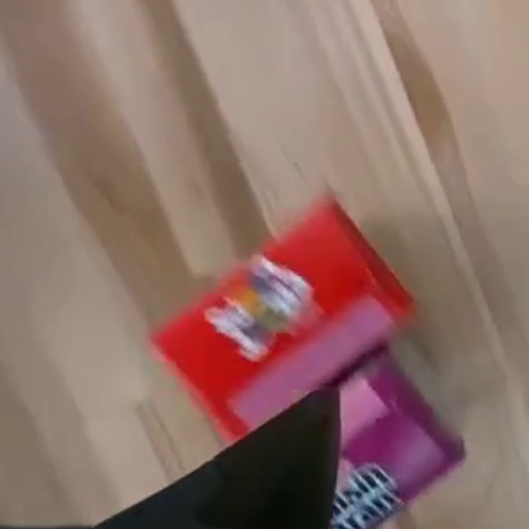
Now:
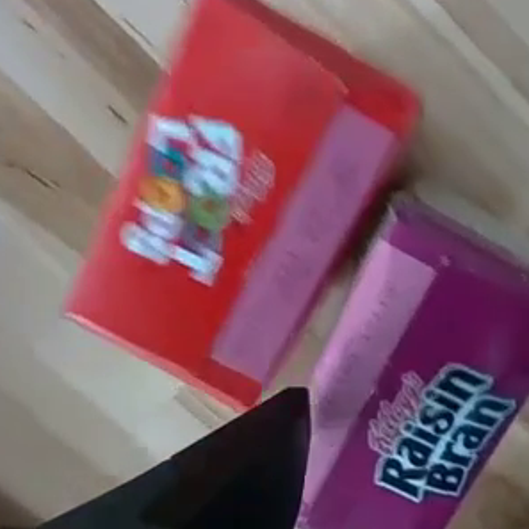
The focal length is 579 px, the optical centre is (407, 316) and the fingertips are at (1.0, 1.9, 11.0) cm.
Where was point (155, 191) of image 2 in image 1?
[244, 297]
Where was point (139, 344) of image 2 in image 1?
[190, 380]
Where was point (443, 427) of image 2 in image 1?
[353, 500]
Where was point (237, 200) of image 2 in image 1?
[292, 322]
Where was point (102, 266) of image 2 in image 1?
[188, 324]
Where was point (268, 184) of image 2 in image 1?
[313, 320]
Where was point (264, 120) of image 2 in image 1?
[326, 285]
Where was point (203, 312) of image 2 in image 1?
[240, 376]
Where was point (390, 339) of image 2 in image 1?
[346, 439]
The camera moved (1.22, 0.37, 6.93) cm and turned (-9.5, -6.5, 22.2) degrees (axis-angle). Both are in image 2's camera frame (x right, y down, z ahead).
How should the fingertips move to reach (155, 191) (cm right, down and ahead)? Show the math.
Match in image 1: (244, 297)
Lens distortion: small
Corrected for the turn = (244, 297) rotated by (9.5, 6.5, -22.2) degrees = (297, 254)
Disparity in x = 297 - 155 = 142 px
Pixels from centre = 297 - 407 = -110 px
Depth = (focal length · move right - pixels from centre · move ahead) / disparity = (579 · 1.22 - (-110) · 6.93) / 142 = (706.38 - (-762.3)) / 142 = 1468.68 / 142 = 10.3 cm
Right of the camera = (x - centre x) · depth / focal length = (155 - 407) · 10.3 / 579 = -4.5 cm
Down from the camera = (y - centre y) · depth / focal length = (191 - 316) · 10.3 / 579 = -2.2 cm
From the fingertips = (right, down, depth) - fingertips = (-4.5, -2.2, 10.3) - (1.0, 1.9, 11.0) = (-5.5, -4.1, -0.7) cm
Between the fingers? no
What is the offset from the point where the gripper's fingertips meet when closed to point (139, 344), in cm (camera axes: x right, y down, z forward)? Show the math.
Match in image 1: (190, 380)
Lens distortion: small
Corrected for the turn = (190, 380) rotated by (9.5, 6.5, -22.2) degrees = (283, 347)
Disparity in x = 283 - 139 = 144 px
Pixels from centre = 283 - 407 = -124 px
Depth = (focal length · move right - pixels from centre · move ahead) / disparity = (579 · 1.22 - (-124) · 6.93) / 144 = (706.38 - (-859.32)) / 144 = 1565.7 / 144 = 10.9 cm
Right of the camera = (x - centre x) · depth / focal length = (139 - 407) · 10.9 / 579 = -5.0 cm
Down from the camera = (y - centre y) · depth / focal length = (344 - 316) · 10.9 / 579 = 0.5 cm
From the fingertips = (right, down, depth) - fingertips = (-5.0, 0.5, 10.9) - (1.0, 1.9, 11.0) = (-6.0, -1.4, -0.1) cm
Between the fingers? no
